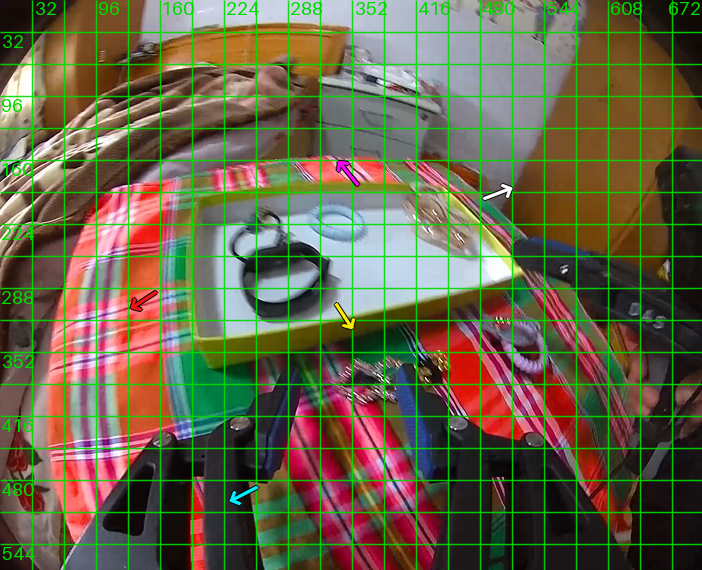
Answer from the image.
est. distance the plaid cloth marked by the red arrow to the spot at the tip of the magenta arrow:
31.0 centimeters
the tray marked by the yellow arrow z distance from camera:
16.5 centimeters
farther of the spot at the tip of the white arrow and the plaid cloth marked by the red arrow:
the spot at the tip of the white arrow
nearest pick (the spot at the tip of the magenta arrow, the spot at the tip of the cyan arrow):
the spot at the tip of the cyan arrow
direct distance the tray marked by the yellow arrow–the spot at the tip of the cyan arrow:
12.6 centimeters
